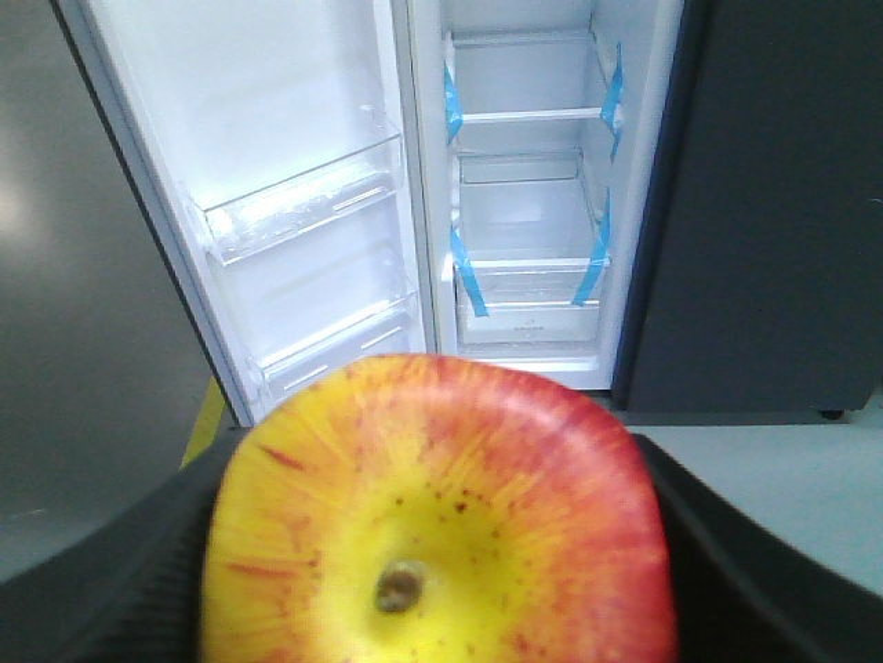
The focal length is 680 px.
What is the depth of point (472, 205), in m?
1.566
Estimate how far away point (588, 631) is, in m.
0.081
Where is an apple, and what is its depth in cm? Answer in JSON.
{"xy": [433, 510], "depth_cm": 9.0}
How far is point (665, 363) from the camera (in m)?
1.312
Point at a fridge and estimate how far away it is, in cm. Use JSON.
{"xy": [366, 176], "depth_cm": 93.0}
